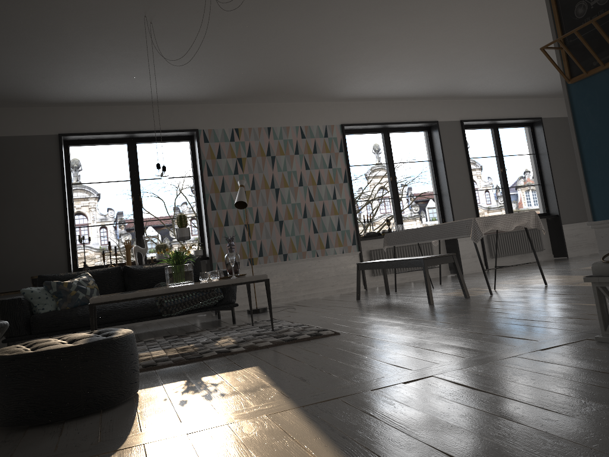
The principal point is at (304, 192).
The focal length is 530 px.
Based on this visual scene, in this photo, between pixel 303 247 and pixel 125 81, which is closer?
pixel 125 81

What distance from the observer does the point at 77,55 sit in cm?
551

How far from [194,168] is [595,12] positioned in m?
5.79

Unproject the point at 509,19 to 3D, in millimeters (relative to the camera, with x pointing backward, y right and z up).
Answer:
(-6041, 2352, 1987)

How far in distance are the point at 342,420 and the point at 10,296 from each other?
19.3ft

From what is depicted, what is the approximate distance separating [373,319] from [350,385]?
2208 mm

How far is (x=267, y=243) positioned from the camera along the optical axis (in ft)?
25.1

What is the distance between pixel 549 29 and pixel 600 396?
18.9 ft

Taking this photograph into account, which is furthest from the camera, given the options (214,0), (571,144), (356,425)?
(571,144)

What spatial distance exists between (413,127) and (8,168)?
6.16 meters

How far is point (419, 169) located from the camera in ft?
149

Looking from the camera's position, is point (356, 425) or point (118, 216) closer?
point (356, 425)

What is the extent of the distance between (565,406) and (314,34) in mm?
4752

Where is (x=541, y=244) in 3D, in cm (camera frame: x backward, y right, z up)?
(-965, 435, -95)

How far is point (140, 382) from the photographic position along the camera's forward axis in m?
3.13

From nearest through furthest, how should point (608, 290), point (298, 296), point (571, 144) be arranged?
point (608, 290) < point (298, 296) < point (571, 144)

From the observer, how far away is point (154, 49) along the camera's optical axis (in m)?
5.62

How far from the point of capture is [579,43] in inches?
118

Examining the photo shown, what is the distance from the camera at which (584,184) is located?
3040mm

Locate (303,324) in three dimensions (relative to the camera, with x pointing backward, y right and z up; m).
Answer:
(-4.91, -0.01, -1.23)

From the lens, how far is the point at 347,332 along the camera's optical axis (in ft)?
13.1

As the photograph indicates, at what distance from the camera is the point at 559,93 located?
32.0 feet

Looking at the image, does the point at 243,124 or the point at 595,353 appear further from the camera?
the point at 243,124
